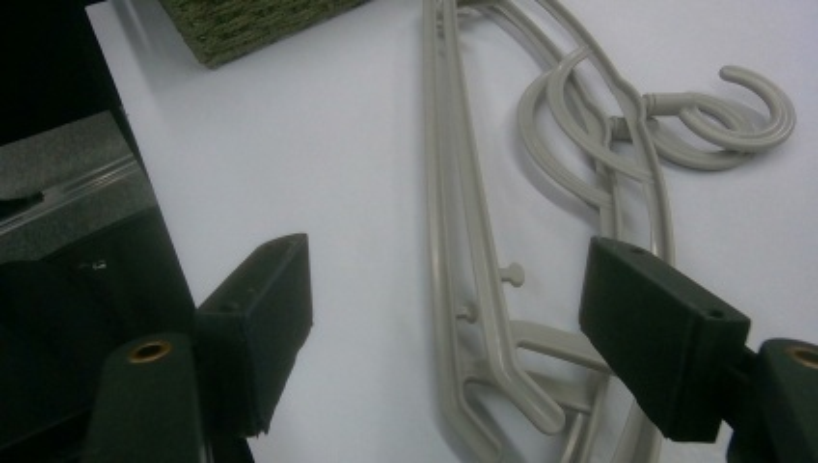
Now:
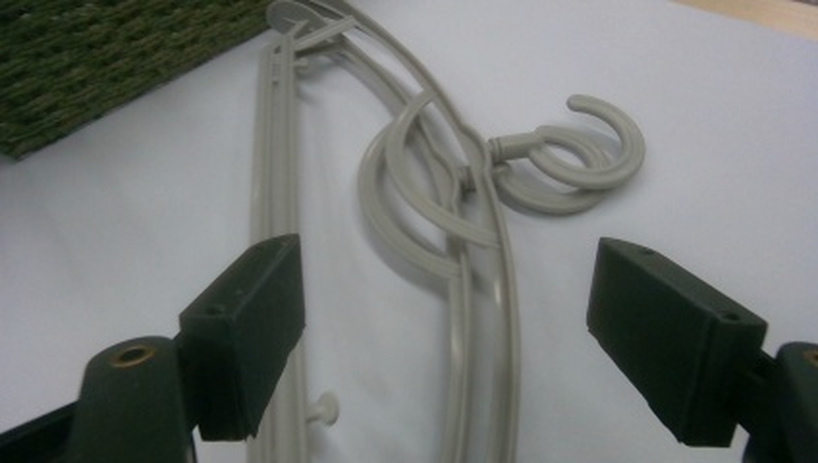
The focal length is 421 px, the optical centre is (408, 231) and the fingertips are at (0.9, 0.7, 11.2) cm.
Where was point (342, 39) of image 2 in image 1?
out of view
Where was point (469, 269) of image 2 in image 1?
[621, 199]
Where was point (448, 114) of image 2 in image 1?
[603, 70]
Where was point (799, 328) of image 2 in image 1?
out of view
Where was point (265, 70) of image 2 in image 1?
[429, 14]
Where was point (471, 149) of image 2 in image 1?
[626, 102]
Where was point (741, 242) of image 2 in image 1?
out of view
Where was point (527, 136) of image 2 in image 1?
[680, 95]
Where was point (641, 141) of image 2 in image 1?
[791, 112]
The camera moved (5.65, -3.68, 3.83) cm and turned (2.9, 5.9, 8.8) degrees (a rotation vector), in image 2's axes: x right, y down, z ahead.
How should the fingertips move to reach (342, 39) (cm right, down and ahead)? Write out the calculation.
Same point in image 1: out of view, so can't triangulate
Depth by eye: about 31.1 cm
Right of the camera = (x - centre x) * depth / focal length = (342 - 408) * 31.1 / 421 = -4.9 cm
Down from the camera = (y - centre y) * depth / focal length = (39 - 231) * 31.1 / 421 = -14.2 cm
Offset = (right, down, depth) - fingertips = (-4.9, -14.2, 31.1) - (0.9, 0.7, 11.2) = (-5.8, -14.9, 19.9) cm
Between the fingers? no
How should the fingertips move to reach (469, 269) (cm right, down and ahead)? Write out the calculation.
Same point in image 1: (621, 199)
Lens distortion: small
Corrected for the turn = (621, 199) rotated by (-2.9, -5.9, -8.8) degrees = (563, 194)
Disparity in x = 563 - 469 = 94 px
Pixels from centre = 563 - 408 = 155 px
Depth = (focal length * move right - pixels from centre * move ahead) / disparity = (421 * 5.65 - 155 * 3.83) / 94 = (2378.65 - 593.65) / 94 = 1785 / 94 = 19.0 cm
Right of the camera = (x - centre x) * depth / focal length = (469 - 408) * 19.0 / 421 = 2.8 cm
Down from the camera = (y - centre y) * depth / focal length = (269 - 231) * 19.0 / 421 = 1.7 cm
Offset = (right, down, depth) - fingertips = (2.8, 1.7, 19.0) - (0.9, 0.7, 11.2) = (1.9, 1.0, 7.8) cm
Between the fingers? no
